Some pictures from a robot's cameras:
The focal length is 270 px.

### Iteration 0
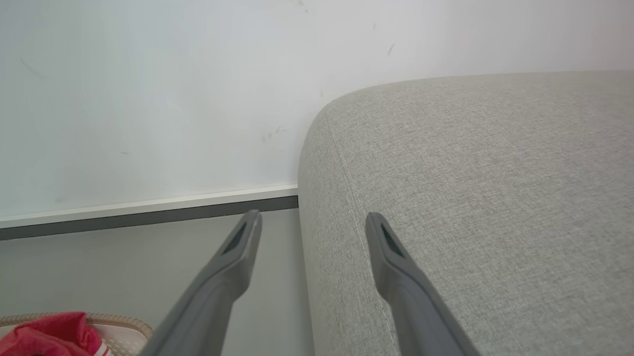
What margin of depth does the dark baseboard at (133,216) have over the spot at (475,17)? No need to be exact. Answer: 153mm.
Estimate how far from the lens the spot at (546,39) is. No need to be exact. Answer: Roughly 483mm from the viewpoint.
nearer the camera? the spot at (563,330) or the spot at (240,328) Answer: Looks like the spot at (563,330).
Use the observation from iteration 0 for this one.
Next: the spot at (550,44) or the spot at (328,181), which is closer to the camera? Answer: Closer: the spot at (328,181)

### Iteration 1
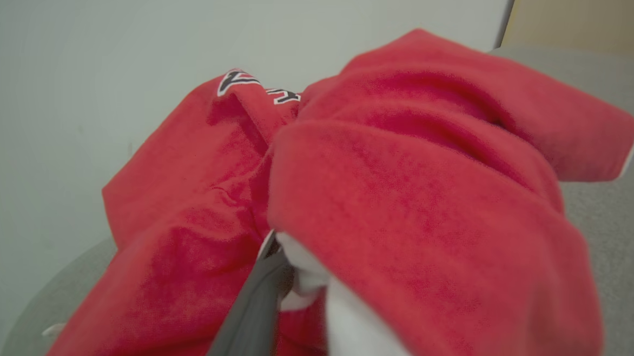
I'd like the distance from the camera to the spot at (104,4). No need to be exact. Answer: Approximately 236mm.
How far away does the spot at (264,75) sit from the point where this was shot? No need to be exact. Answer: The camera is 372mm from the spot at (264,75).
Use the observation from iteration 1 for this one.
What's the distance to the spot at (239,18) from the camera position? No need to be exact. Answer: The camera is 320mm from the spot at (239,18).
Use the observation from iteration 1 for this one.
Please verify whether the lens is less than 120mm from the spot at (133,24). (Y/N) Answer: N
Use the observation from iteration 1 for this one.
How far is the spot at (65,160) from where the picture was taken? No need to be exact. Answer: 261mm, roughly.
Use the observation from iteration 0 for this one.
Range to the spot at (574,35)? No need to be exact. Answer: The camera is 484mm from the spot at (574,35).
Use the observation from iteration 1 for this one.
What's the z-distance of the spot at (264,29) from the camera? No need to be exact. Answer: 346mm.
